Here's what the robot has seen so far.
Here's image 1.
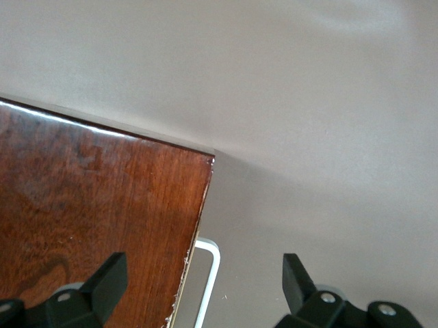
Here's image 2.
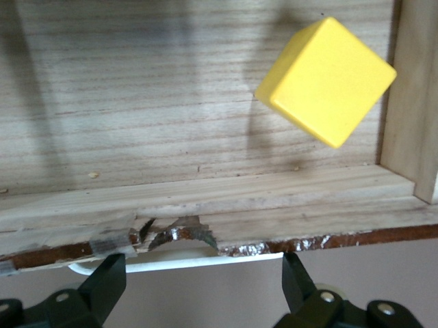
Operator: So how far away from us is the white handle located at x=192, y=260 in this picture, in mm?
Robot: That's 183 millimeters.
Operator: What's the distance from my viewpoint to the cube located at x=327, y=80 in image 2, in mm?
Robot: The cube located at x=327, y=80 in image 2 sits about 134 millimeters away.
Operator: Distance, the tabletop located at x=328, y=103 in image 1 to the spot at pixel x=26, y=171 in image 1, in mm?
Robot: Straight line: 404 millimeters.
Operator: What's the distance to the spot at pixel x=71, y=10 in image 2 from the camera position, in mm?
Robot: It's about 160 millimeters away.
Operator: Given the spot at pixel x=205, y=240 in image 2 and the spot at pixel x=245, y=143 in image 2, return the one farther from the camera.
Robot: That would be the spot at pixel x=245, y=143 in image 2.
